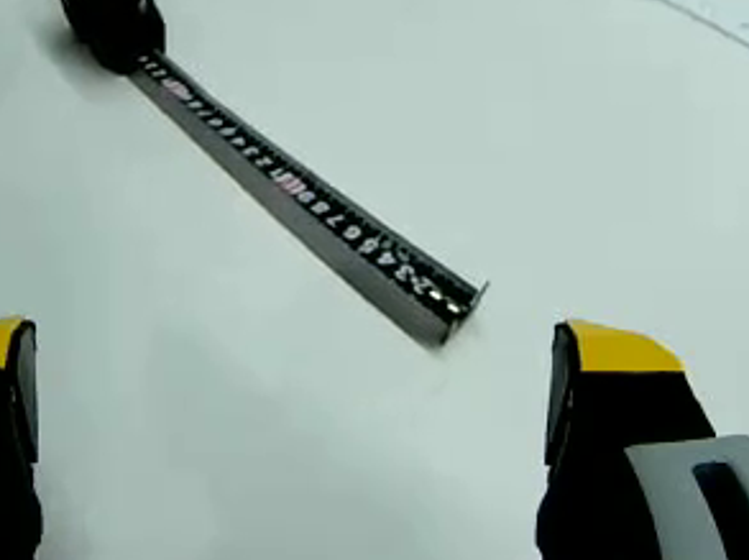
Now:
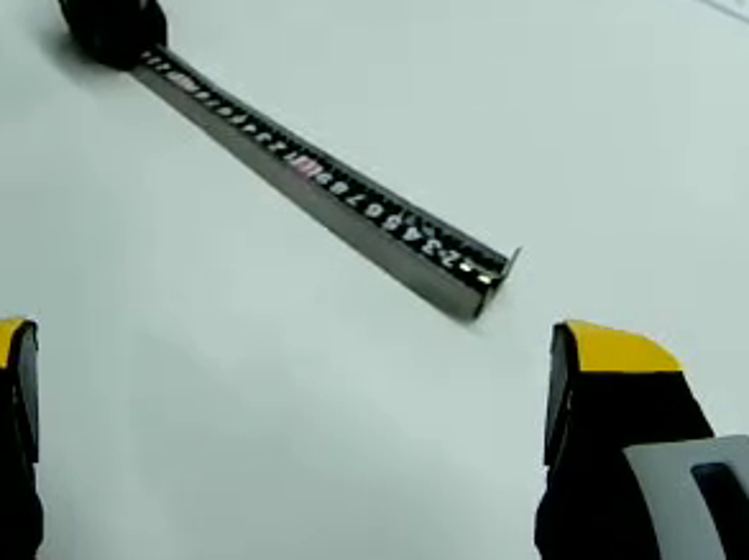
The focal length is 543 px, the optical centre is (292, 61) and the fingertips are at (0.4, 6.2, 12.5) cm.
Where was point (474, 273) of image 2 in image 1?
[444, 302]
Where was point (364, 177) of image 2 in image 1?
[345, 198]
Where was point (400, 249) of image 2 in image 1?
[373, 273]
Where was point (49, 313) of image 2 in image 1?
[44, 315]
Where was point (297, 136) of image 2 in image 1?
[284, 152]
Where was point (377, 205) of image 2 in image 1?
[355, 228]
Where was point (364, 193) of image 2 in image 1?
[344, 214]
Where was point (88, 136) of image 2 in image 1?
[81, 140]
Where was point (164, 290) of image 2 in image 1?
[149, 298]
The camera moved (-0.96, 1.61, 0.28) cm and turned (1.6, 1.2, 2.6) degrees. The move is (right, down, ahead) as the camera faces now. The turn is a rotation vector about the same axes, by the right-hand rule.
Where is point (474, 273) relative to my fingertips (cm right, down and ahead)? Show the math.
Same point in image 1: (444, 302)
Lens distortion: too large to triangulate
Depth by eye ≈ 18.8 cm
Right of the camera ≈ 6.9 cm
Down from the camera ≈ 8.1 cm
Offset = (right, down, depth) - fingertips = (6.9, 8.1, 18.8) - (0.4, 6.2, 12.5) = (6.5, 1.9, 6.3) cm
Between the fingers? no
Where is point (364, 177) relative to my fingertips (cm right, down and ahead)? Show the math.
Same point in image 1: (345, 198)
Lens distortion: small
Corrected for the turn = (345, 198) rotated by (-1.6, -1.2, -2.6) degrees = (340, 212)
Disparity in y = 212 - 177 = 35 px
Pixels from centre = 212 - 61 = 151 px
Depth = (focal length * move down - pixels from centre * move ahead) / disparity = (543 * 1.61 - 151 * 0.28) / 35 = (874.23 - 42.28) / 35 = 831.95 / 35 = 23.8 cm
Right of the camera = (x - centre x) * depth / focal length = (364 - 292) * 23.8 / 543 = 3.2 cm
Down from the camera = (y - centre y) * depth / focal length = (177 - 61) * 23.8 / 543 = 5.1 cm
Offset = (right, down, depth) - fingertips = (3.2, 5.1, 23.8) - (0.4, 6.2, 12.5) = (2.8, -1.1, 11.3) cm
Between the fingers? no
